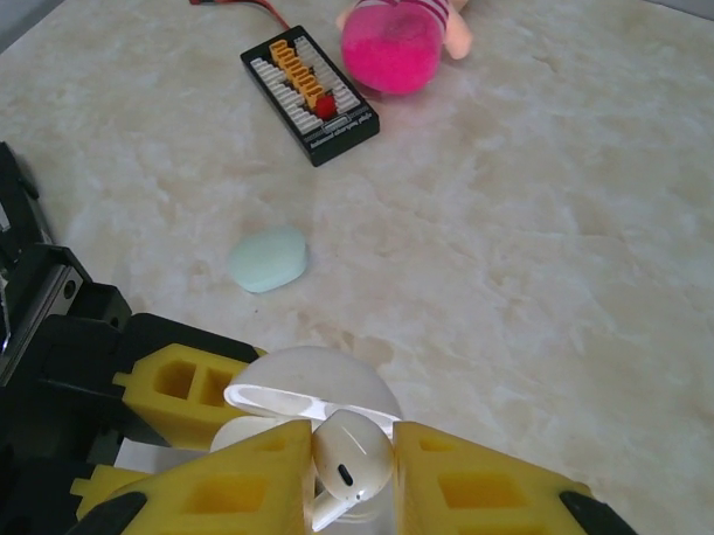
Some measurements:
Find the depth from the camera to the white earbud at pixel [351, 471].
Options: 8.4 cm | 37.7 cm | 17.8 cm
8.4 cm
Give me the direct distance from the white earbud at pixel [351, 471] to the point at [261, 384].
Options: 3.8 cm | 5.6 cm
3.8 cm
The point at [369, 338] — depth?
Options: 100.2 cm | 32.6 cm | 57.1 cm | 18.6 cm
32.6 cm
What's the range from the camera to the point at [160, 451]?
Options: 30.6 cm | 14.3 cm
30.6 cm
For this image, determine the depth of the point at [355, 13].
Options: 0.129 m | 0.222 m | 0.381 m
0.381 m
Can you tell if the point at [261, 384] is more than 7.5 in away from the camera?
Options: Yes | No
No
